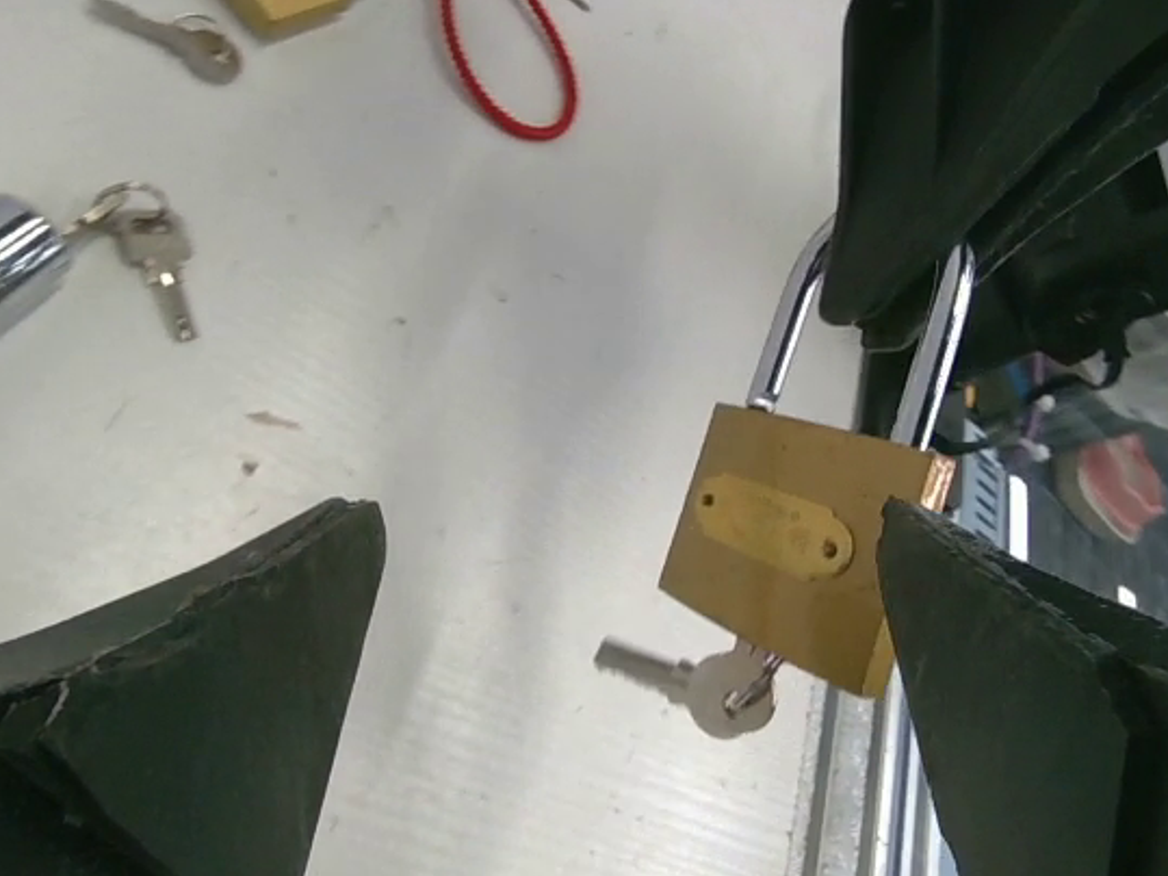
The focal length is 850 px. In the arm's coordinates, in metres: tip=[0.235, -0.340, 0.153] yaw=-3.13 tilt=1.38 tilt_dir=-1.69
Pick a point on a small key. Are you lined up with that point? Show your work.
Small key: at (154, 243)
Where the gripper would land if lowered vertically: (372, 642)
Offset right in the image: about -0.085 m
Offset up in the image: about 0.102 m
Image right, in the arm's axes = (cos(yaw), sin(yaw)) = (cos(-3.13), sin(-3.13)) = (-1.000, -0.012)
Image up, in the arm's axes = (-sin(yaw), cos(yaw)) = (0.012, -1.000)
Move = offset right * image right + offset up * image up = -0.085 * (-1.000, -0.012) + 0.102 * (0.012, -1.000) = (0.086, -0.101) m
Target = tip + move = (0.235, -0.340) + (0.086, -0.101) = (0.321, -0.441) m
Length of the move = sqrt(0.086^2 + (-0.101)^2) = 0.133 m
Lined up (within 0.02 m)? 0.133 >= 0.02, so no
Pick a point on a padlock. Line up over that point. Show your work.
Padlock: at (1, 256)
Where the gripper would land if lowered vertically: (372, 642)
Offset right in the image: about -0.114 m
Offset up in the image: about 0.073 m
Image right, in the arm's axes = (cos(yaw), sin(yaw)) = (cos(-3.13), sin(-3.13)) = (-1.000, -0.012)
Image up, in the arm's axes = (-sin(yaw), cos(yaw)) = (0.012, -1.000)
Move = offset right * image right + offset up * image up = -0.114 * (-1.000, -0.012) + 0.073 * (0.012, -1.000) = (0.115, -0.072) m
Target = tip + move = (0.235, -0.340) + (0.115, -0.072) = (0.350, -0.412) m
Length of the move = sqrt(0.115^2 + (-0.072)^2) = 0.136 m
Lined up already (within 0.02 m)? 0.136 >= 0.02, so no
